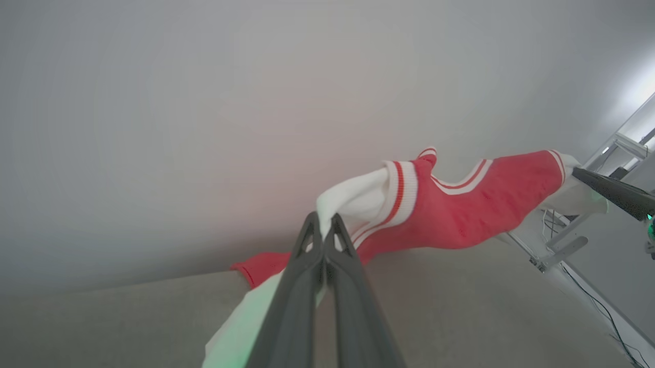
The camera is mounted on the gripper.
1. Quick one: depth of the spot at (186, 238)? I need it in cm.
36.9 cm from the camera.
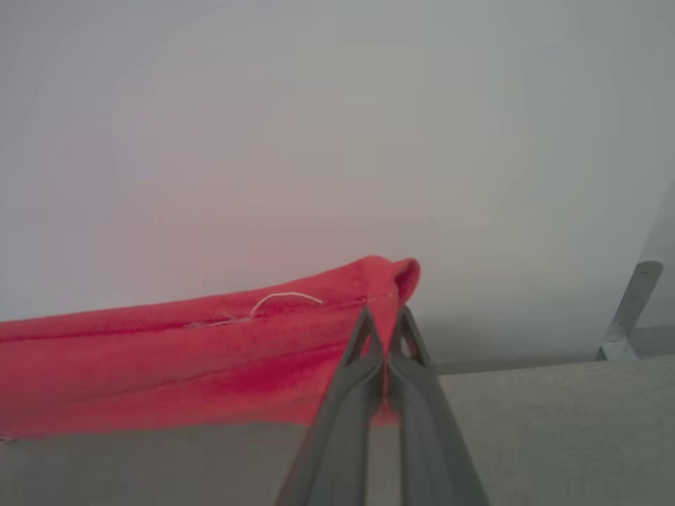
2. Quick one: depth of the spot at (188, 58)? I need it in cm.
23.3 cm from the camera.
